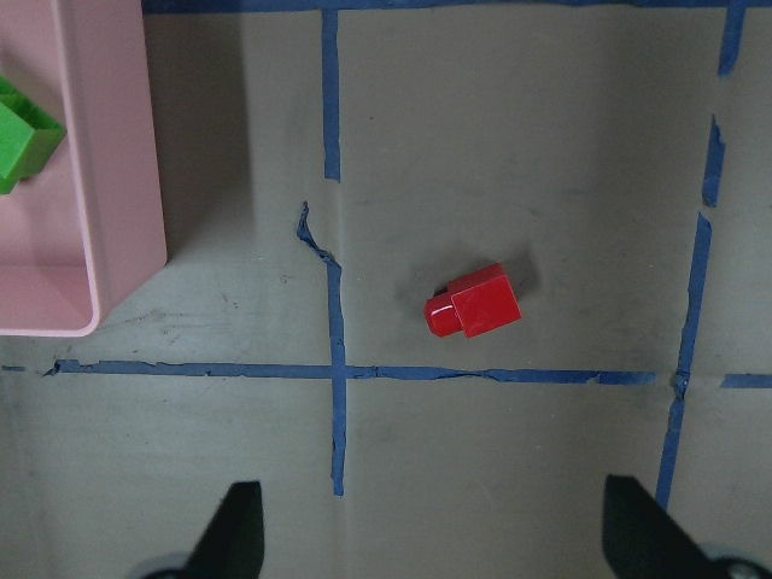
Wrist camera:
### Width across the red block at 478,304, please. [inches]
1.5

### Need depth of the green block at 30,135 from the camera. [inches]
13.0

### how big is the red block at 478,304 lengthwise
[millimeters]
56

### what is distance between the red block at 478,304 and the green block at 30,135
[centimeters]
28.5

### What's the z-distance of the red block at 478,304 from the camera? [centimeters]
34.5

